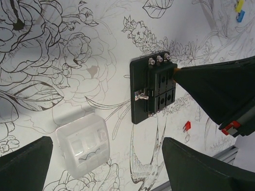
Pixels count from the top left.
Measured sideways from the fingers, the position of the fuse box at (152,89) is 61mm to the right.
